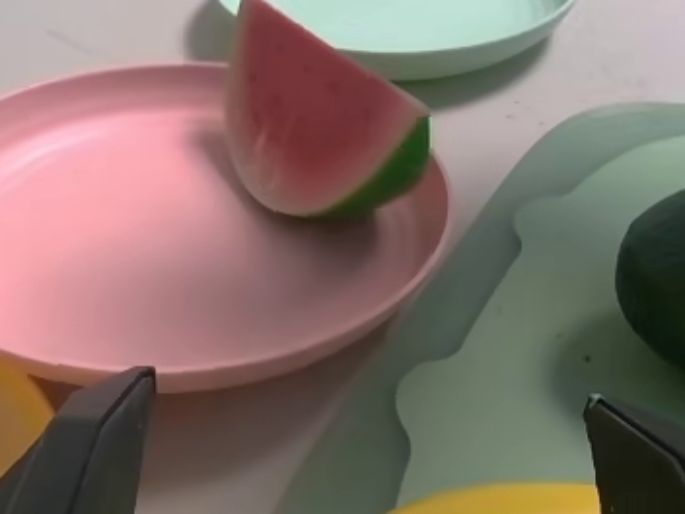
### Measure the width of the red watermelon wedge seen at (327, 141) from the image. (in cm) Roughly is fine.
roughly 6 centimetres

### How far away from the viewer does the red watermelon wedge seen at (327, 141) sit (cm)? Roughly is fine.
It's about 27 centimetres away.

